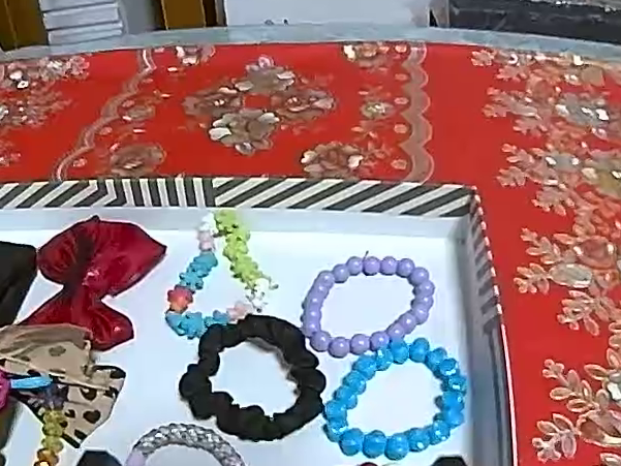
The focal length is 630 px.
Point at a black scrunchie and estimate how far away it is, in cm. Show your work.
Position in the image: (206, 400)
Endpoints: (232, 434), (286, 321)
Apparent span = √((286 - 232)² + (434 - 321)²) = 125 px
Physical span ≈ 5.8 cm
Distance = focal length × physical span / apparent span = 630 × 5.8 / 125 = 29.2 cm
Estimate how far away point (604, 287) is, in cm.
31.2
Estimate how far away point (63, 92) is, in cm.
58.4
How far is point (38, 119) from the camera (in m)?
0.542
